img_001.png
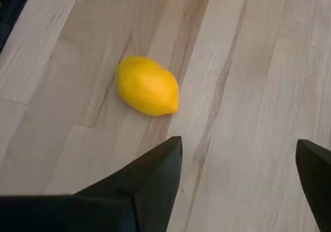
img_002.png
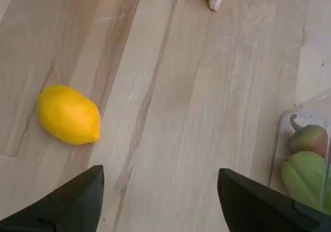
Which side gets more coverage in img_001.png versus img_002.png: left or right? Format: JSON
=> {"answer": "left"}
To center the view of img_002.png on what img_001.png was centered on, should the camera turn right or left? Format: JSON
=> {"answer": "left"}
